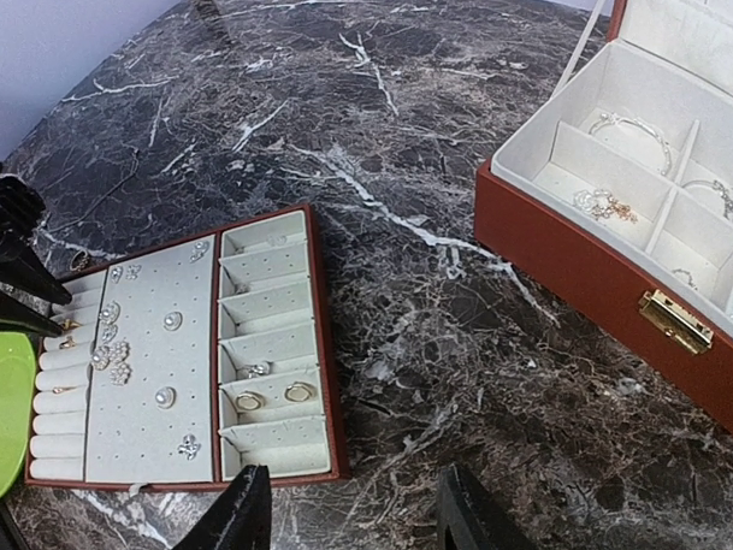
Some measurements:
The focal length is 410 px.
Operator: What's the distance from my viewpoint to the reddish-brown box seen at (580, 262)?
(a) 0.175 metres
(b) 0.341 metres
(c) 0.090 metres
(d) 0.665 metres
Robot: (a)
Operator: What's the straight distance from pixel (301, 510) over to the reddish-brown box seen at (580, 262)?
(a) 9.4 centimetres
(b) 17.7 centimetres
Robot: (b)
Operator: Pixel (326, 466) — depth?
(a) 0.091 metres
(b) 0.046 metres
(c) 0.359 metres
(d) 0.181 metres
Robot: (d)
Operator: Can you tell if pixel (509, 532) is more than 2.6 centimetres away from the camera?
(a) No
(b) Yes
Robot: (b)
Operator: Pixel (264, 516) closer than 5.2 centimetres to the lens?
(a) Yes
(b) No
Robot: (b)
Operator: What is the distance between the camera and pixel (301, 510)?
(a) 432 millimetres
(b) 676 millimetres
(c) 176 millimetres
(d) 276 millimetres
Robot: (c)
